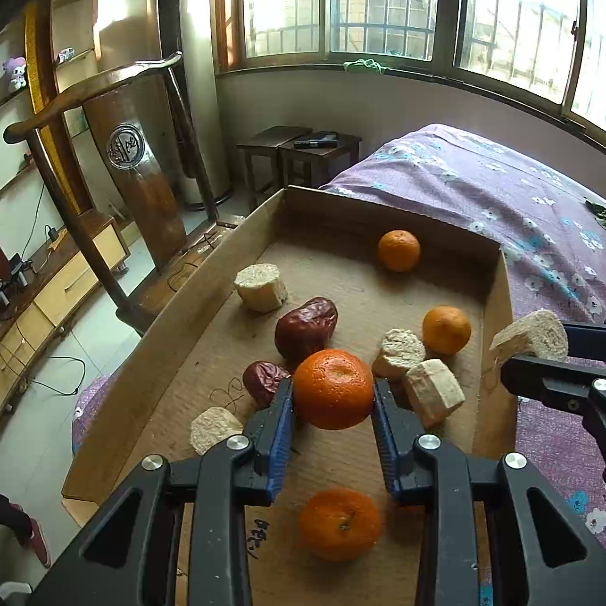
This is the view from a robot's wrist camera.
Q: Starting at the orange near x=333, y=385 in the picture, which direction, left or right, leads horizontally to the pale chunk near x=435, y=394?
A: right
Q: If a scanner swept across the photo starting from its left edge, which would it reach first, the pale chunk or the orange near x=333, y=385?
A: the orange
Q: Would a gripper starting at the left edge of the image have less or more risk of hitting the cardboard box near x=186, y=366 than one at the right edge?
A: more
